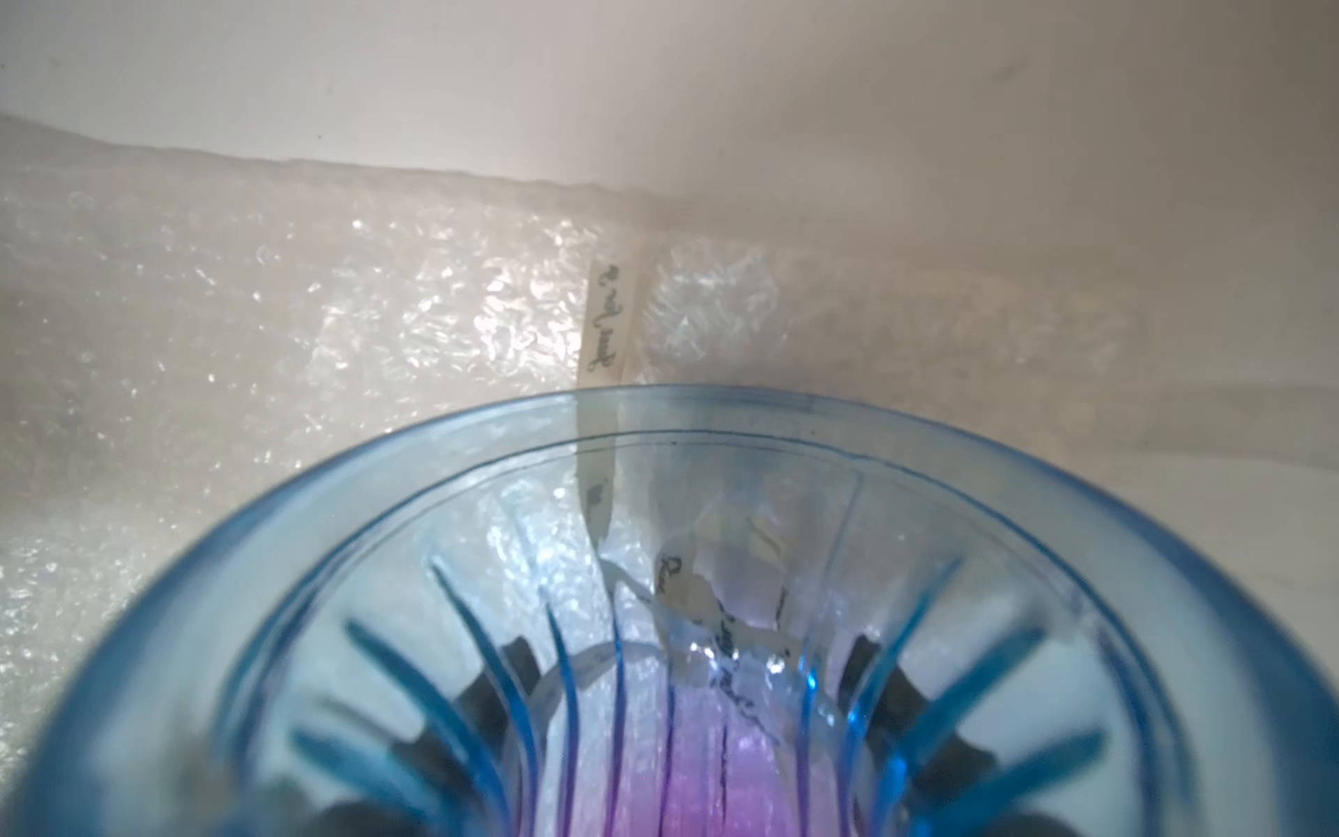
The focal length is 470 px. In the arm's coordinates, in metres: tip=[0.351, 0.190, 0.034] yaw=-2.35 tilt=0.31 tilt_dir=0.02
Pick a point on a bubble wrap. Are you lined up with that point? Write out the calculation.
Bubble wrap: pixel (244, 315)
Where the gripper would land: (701, 599)
Error right in the picture ≈ -0.131 m
Error up in the picture ≈ 0.064 m
Picture right, in the arm's axes = (cos(yaw), sin(yaw)) = (cos(-2.35), sin(-2.35)) = (-0.703, -0.711)
Picture up, in the arm's axes = (-sin(yaw), cos(yaw)) = (0.711, -0.703)
Move = error right × picture right + error up × picture up = -0.131 × (-0.703, -0.711) + 0.064 × (0.711, -0.703) = (0.138, 0.048) m
New position = tip + move = (0.351, 0.190) + (0.138, 0.048) = (0.489, 0.238) m
Distance to move = √(0.138² + 0.048²) = 0.146 m
Lined up (within 0.02 m)? 0.146 ≥ 0.02, so no
